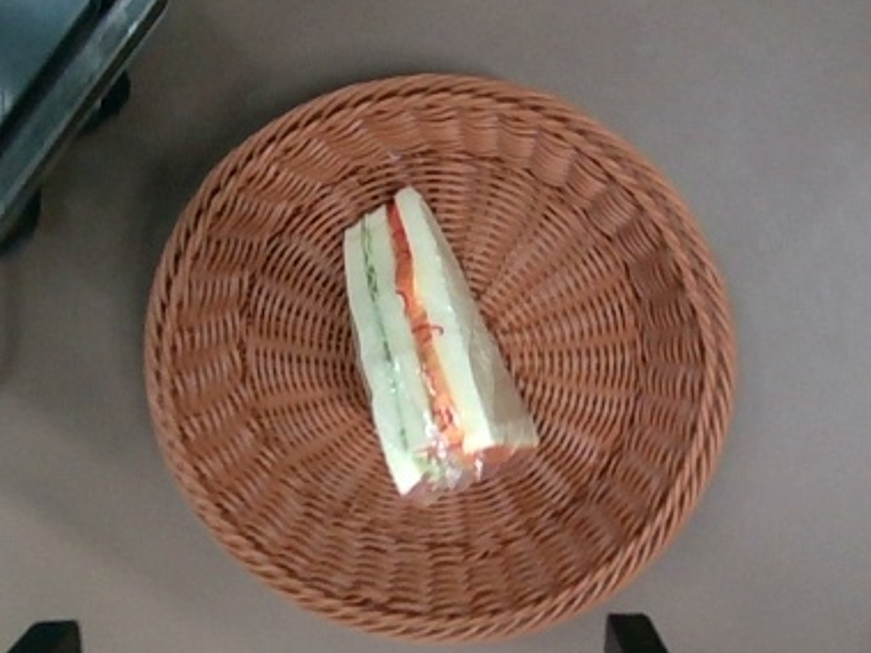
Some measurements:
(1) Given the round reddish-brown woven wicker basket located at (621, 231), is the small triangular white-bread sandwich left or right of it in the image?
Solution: Left.
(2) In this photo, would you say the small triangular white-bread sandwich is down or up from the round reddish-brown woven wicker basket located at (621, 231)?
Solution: Down.
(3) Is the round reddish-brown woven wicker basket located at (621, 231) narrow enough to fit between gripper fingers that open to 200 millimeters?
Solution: No.
